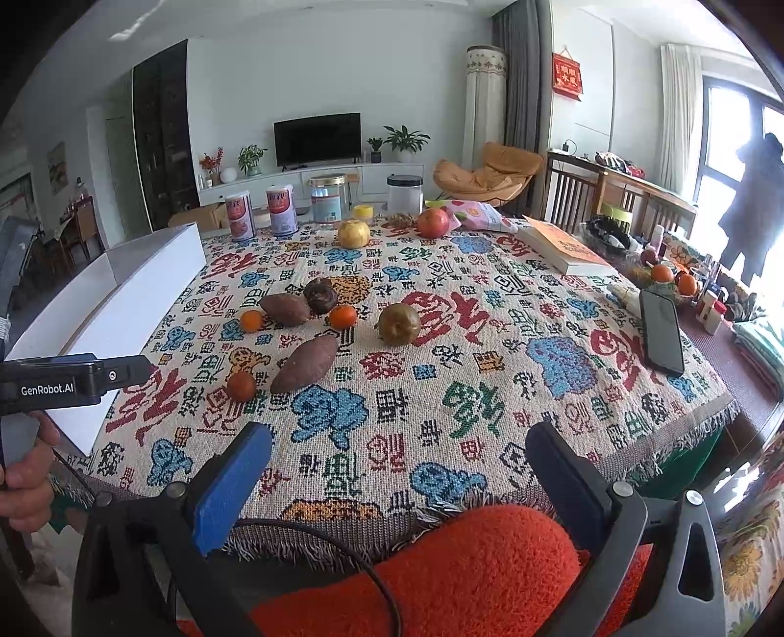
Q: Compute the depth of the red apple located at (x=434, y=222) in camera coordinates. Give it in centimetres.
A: Roughly 58.2 centimetres.
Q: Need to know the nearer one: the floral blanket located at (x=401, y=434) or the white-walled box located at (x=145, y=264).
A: The floral blanket, by the look of it.
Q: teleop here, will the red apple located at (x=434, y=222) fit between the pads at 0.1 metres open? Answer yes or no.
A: Yes
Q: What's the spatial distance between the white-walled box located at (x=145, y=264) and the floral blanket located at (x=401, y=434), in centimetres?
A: I'd say 44.9 centimetres.
